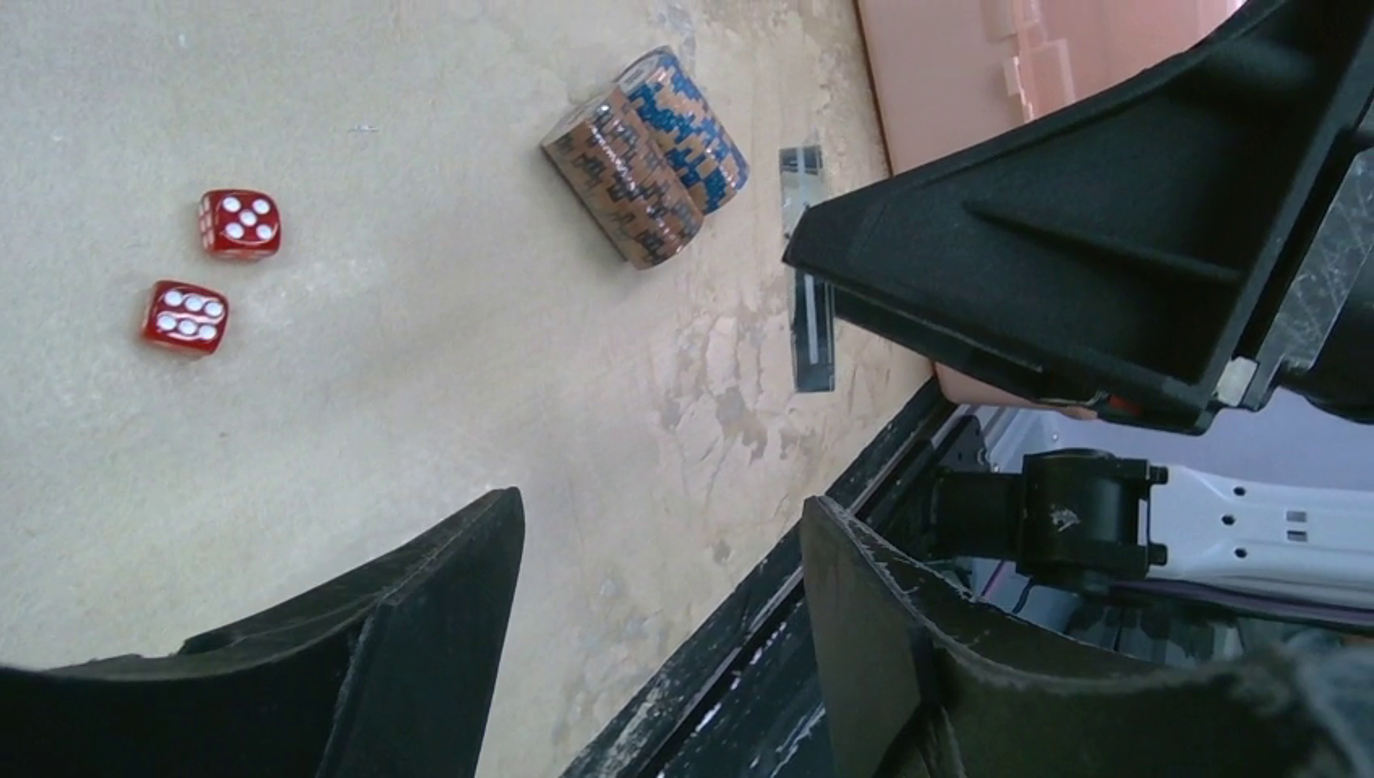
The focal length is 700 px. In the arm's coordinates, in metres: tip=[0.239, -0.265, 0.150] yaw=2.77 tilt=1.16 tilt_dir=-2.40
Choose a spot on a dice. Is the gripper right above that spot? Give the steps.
Dice: at (240, 218)
Where the gripper would land: (391, 496)
Gap right in the picture ≈ -0.058 m
Gap up in the picture ≈ 0.080 m
Picture right, in the arm's axes = (cos(yaw), sin(yaw)) = (cos(2.77), sin(2.77)) = (-0.932, 0.363)
Picture up, in the arm's axes = (-sin(yaw), cos(yaw)) = (-0.363, -0.932)
Move = gap right · picture right + gap up · picture up = -0.058 · (-0.932, 0.363) + 0.080 · (-0.363, -0.932) = (0.025, -0.096) m
Target = tip + move = (0.239, -0.265) + (0.025, -0.096) = (0.264, -0.361) m
Length of the move = √(0.025² + (-0.096)²) = 0.099 m
Lined up (within 0.02 m)? 0.099 ≥ 0.02, so no
